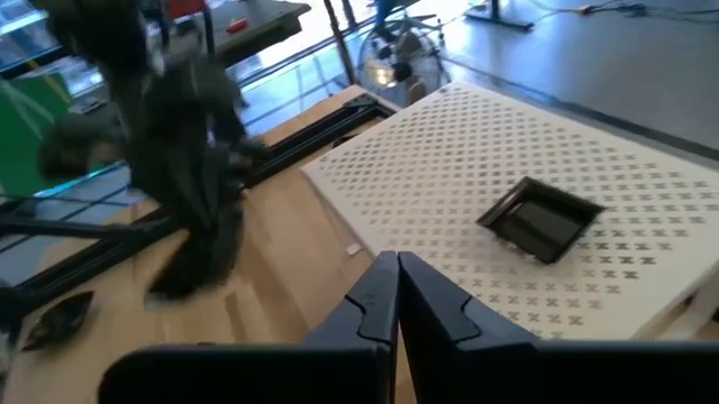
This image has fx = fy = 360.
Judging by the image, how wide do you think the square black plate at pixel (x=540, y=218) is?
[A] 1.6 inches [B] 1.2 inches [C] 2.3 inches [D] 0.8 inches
[C]

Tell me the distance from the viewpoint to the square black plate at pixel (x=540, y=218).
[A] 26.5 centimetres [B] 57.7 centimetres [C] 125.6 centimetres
[A]

